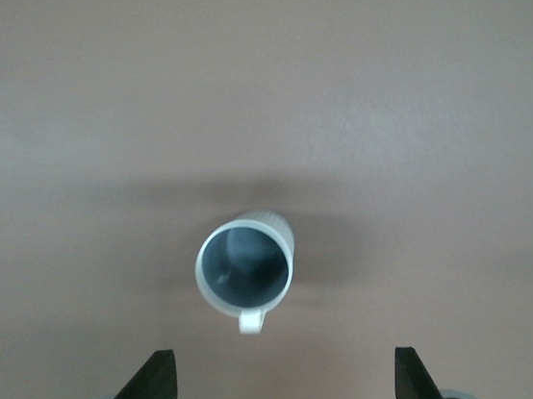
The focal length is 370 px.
1. How much space is there between your fingertips and the cup at (245, 264)?
1. 15.2 cm
2. 24.7 cm
2
